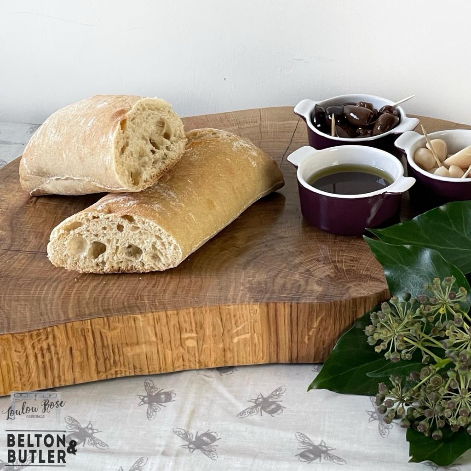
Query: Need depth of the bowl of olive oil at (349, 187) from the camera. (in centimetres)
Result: 86.8 centimetres.
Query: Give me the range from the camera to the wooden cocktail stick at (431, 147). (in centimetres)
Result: 87.3 centimetres.
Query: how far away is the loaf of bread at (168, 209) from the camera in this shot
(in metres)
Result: 0.836 metres.
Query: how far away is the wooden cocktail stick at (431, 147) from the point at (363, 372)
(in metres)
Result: 0.214 metres.
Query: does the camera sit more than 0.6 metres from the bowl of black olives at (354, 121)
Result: Yes.
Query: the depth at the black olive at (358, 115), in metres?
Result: 0.915 metres.
